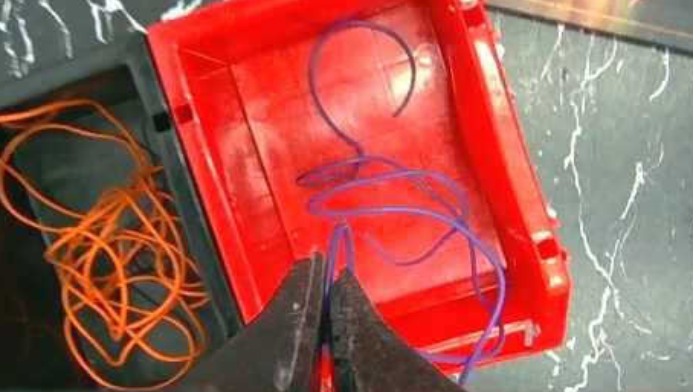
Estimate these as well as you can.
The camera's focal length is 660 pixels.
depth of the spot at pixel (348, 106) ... 12.5 inches
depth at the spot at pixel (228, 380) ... 3.2 inches
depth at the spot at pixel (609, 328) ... 12.7 inches
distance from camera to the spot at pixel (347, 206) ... 12.7 inches
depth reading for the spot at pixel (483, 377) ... 13.0 inches
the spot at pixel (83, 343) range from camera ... 13.1 inches
